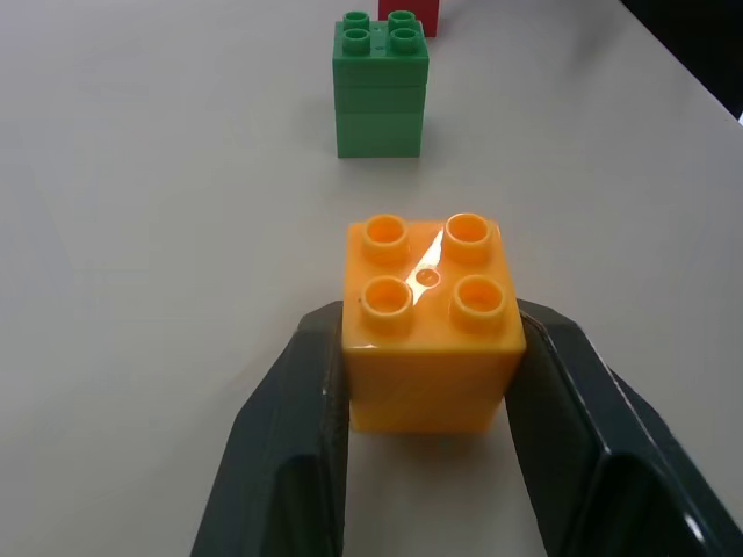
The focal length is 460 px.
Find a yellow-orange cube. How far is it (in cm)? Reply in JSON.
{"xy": [434, 342], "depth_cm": 7.7}
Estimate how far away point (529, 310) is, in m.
0.084
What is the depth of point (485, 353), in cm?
7.6
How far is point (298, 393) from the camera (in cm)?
6.6
